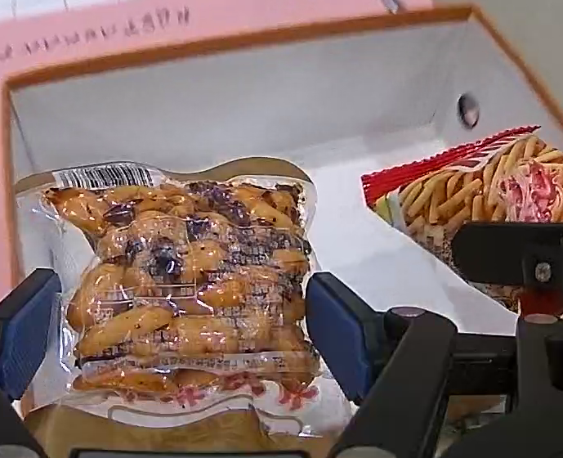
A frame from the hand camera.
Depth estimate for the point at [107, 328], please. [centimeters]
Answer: 13.0
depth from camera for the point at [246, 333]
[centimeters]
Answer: 13.5
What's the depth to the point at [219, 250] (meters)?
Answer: 0.145
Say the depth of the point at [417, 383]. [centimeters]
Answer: 8.4
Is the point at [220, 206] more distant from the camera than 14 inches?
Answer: No
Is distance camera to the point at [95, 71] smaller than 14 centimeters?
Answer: No
